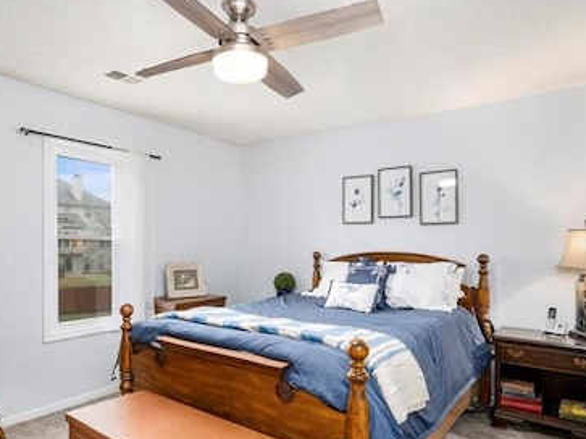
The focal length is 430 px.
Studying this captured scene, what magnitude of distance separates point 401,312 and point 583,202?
1555 mm

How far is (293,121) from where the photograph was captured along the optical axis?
4213 millimetres

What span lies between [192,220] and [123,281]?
101 cm

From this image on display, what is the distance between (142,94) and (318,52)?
1.50 meters

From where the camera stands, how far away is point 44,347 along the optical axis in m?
3.15

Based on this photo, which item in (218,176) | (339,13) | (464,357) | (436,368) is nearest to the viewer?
(339,13)

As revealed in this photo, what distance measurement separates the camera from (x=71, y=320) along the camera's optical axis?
350 cm

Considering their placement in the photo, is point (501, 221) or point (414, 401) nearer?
point (414, 401)

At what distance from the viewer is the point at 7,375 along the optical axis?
2.91 m

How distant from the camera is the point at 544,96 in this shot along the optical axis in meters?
3.55

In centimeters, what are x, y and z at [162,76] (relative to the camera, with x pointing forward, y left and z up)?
(307, 94, 100)

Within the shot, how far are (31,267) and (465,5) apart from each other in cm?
327

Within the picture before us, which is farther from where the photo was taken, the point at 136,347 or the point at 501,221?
the point at 501,221

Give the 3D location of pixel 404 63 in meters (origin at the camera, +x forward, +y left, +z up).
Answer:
(2.96, -0.71, 1.00)

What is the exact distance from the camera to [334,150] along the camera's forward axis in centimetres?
455

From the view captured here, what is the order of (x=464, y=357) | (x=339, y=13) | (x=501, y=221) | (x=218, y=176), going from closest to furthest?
(x=339, y=13) → (x=464, y=357) → (x=501, y=221) → (x=218, y=176)

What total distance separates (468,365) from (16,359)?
3224 mm

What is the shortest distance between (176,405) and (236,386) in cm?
38

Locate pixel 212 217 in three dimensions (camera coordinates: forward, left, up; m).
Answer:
(4.71, 0.90, 0.02)

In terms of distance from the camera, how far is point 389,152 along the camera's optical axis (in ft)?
13.9

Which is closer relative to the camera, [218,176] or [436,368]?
[436,368]

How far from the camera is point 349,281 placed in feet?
12.1

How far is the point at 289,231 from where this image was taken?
4.74 meters
